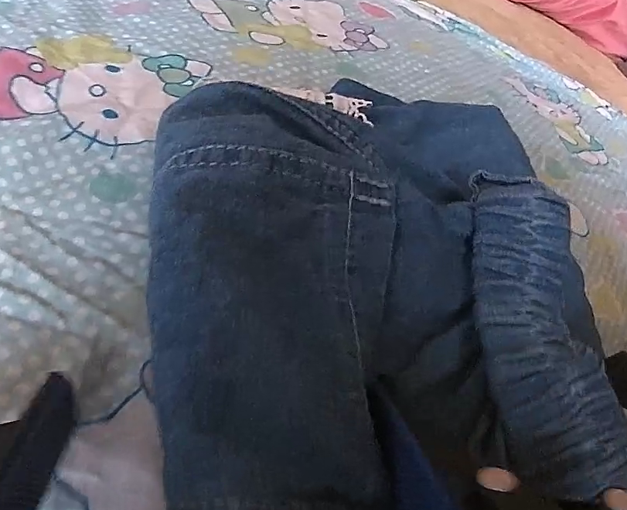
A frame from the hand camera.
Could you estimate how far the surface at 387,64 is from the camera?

Roughly 11.6 inches.

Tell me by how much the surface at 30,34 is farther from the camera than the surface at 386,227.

Roughly 2.4 inches.

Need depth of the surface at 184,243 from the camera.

Roughly 4.3 inches.

